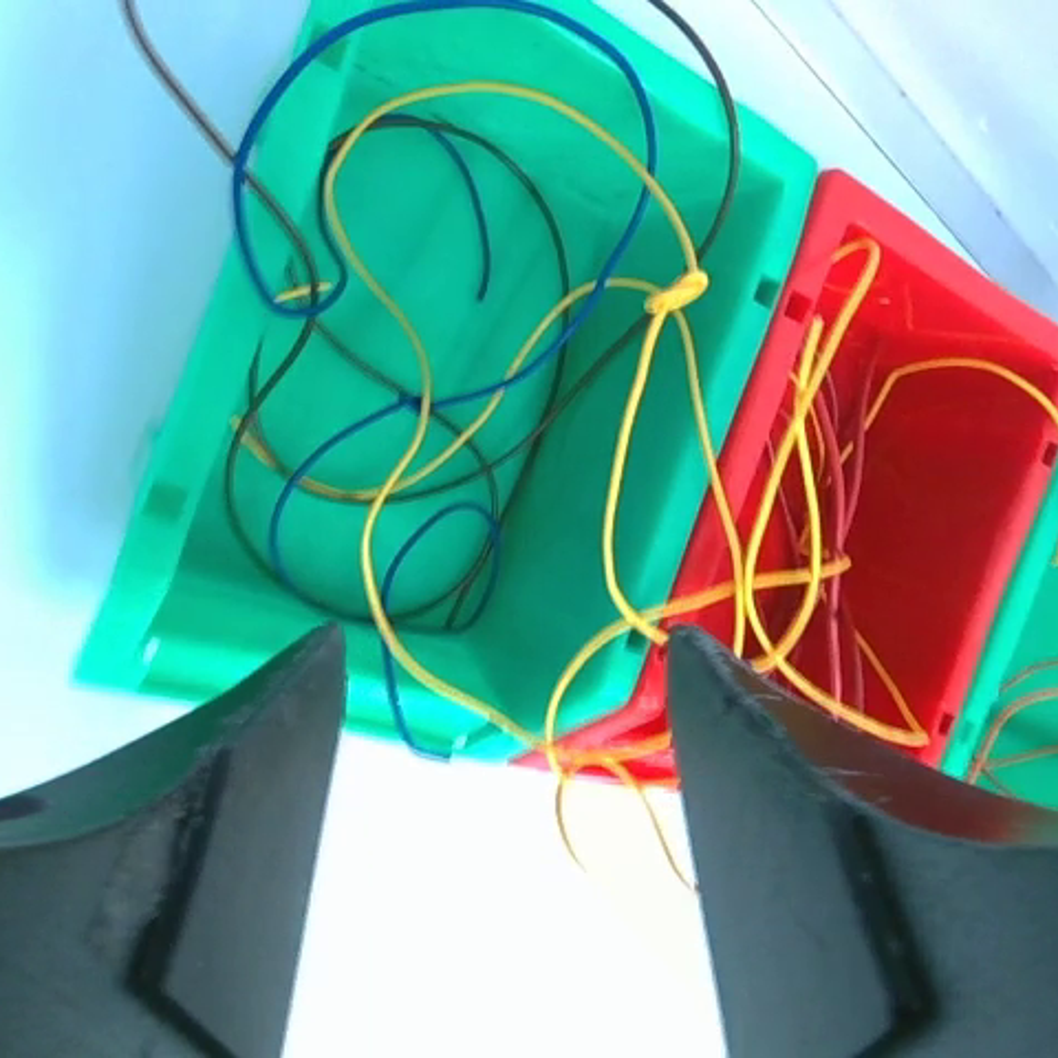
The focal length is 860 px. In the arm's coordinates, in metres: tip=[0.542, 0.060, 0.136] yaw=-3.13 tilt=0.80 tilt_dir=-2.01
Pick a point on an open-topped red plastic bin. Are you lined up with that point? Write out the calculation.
Open-topped red plastic bin: at (962, 446)
Going straight down, the gripper lands at: (356, 539)
Offset right in the picture ≈ 0.193 m
Offset up in the picture ≈ 0.021 m
Picture right, in the arm's axes = (cos(yaw), sin(yaw)) = (cos(-3.13), sin(-3.13)) = (-1.000, -0.012)
Picture up, in the arm's axes = (-sin(yaw), cos(yaw)) = (0.012, -1.000)
Move = offset right × picture right + offset up × picture up = 0.193 × (-1.000, -0.012) + 0.021 × (0.012, -1.000) = (-0.193, -0.023) m
Goal = tip + move = (0.542, 0.060) + (-0.193, -0.023) = (0.349, 0.037) m
Length of the move = √((-0.193)² + (-0.023)²) = 0.194 m
Lined up (within 0.02 m)? 0.194 ≥ 0.02, so no
